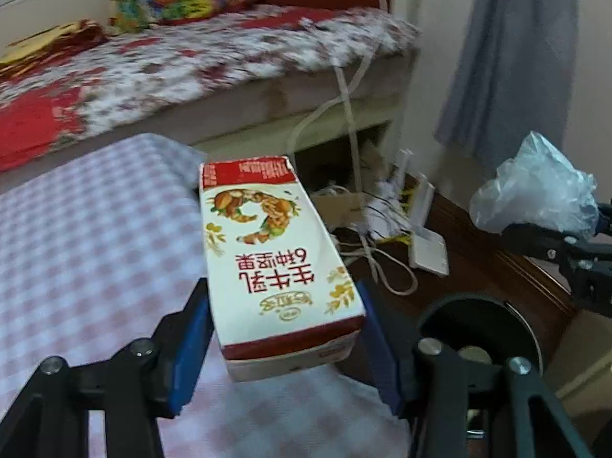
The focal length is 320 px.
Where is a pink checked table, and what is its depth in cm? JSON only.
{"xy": [31, 292], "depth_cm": 22.5}
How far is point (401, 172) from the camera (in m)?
0.977
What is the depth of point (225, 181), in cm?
14.5
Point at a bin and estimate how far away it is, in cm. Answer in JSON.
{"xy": [481, 334], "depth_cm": 46.1}
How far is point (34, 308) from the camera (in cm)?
21.2
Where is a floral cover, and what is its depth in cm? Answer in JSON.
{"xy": [109, 93], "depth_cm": 44.0}
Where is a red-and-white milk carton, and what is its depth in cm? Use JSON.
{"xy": [274, 255], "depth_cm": 11.6}
